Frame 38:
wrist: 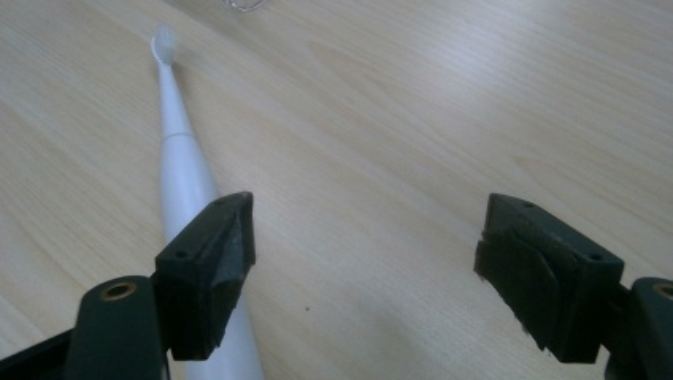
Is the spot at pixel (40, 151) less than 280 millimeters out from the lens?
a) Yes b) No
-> a
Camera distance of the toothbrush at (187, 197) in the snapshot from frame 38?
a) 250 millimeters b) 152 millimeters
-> b
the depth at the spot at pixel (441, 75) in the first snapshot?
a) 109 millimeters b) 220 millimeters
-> b
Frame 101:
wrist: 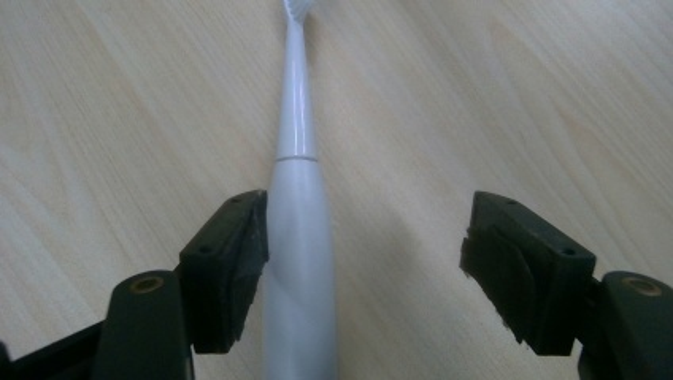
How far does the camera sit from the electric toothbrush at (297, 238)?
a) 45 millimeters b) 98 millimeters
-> b
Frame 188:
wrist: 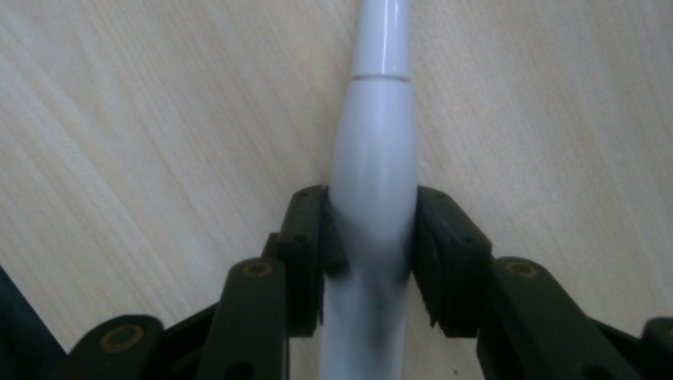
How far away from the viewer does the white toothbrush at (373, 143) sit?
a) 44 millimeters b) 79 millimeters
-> b
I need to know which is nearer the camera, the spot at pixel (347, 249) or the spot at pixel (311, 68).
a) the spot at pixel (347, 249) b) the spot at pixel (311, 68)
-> a
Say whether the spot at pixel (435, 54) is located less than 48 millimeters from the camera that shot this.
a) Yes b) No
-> b
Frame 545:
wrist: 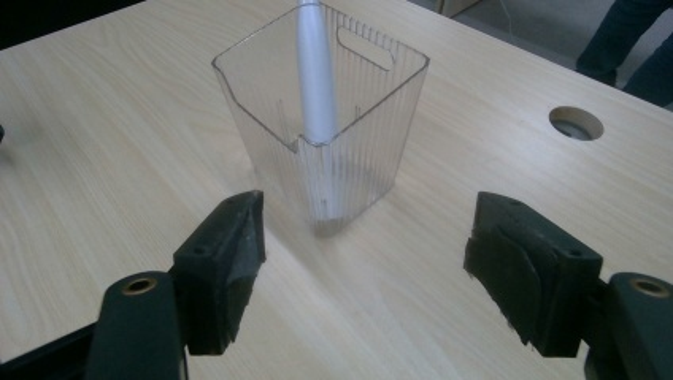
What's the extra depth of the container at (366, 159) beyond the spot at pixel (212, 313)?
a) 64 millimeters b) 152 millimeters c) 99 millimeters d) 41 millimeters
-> b
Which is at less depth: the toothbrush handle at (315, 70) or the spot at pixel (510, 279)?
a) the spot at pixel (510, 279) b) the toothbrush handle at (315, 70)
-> a
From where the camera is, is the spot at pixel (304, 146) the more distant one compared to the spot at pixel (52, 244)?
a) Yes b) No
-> b
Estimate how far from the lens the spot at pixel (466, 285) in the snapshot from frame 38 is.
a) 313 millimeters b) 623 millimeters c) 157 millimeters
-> c
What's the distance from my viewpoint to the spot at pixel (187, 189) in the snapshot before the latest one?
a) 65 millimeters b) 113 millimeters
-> b
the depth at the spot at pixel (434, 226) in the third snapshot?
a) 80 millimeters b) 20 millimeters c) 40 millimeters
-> a
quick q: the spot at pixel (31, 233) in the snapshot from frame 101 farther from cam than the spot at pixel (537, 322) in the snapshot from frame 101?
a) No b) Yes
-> b
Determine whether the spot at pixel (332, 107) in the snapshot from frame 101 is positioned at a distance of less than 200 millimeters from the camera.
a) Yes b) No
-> a
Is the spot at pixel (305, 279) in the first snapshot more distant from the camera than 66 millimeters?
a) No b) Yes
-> b
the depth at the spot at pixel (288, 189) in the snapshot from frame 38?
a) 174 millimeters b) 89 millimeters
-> a
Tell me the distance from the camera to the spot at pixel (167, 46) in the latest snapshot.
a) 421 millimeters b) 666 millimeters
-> a
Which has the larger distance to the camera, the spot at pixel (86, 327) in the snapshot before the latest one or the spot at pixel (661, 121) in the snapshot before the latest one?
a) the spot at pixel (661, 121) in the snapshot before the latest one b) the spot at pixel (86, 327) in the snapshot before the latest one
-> b
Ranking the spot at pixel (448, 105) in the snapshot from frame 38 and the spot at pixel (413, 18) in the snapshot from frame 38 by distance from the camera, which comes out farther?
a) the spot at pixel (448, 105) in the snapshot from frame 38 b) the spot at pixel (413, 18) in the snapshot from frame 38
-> b
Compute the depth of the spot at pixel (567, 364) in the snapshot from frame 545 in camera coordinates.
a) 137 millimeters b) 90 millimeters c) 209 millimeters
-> c
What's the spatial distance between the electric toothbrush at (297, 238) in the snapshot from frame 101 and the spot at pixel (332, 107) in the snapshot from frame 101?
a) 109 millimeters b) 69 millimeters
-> b
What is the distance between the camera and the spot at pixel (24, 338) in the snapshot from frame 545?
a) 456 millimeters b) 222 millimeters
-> b
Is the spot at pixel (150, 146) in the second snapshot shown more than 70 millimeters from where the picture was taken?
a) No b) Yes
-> b
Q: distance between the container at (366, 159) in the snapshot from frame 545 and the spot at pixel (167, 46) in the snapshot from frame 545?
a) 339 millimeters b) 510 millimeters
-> a
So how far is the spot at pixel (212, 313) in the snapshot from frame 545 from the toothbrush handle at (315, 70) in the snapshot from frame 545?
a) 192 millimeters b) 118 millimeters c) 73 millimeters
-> a
